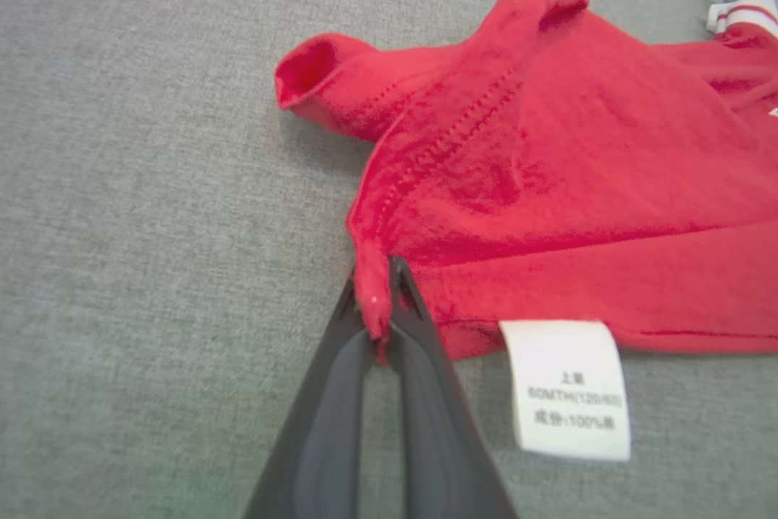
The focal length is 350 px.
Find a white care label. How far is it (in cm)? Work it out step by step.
Location: (569, 389)
Edges: (558, 320), (575, 459)
Span in pixels = sqrt((575 - 558)^2 + (459 - 320)^2) = 140 px
Actual span: about 3.2 cm
Depth = focal length * actual span / span in pixels = 350 * 3.2 / 140 = 8.0 cm
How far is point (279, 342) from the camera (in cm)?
9.2
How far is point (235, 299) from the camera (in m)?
0.094
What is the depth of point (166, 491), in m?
0.077
